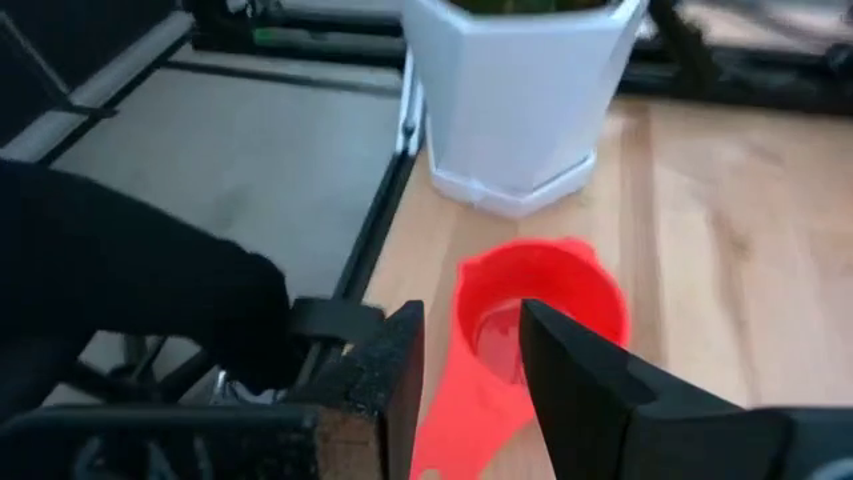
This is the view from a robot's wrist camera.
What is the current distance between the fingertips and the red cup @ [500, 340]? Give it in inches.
I'd put it at 5.9 inches.
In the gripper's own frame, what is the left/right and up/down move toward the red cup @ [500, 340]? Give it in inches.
Move the gripper 1.2 inches right and 3.4 inches down.
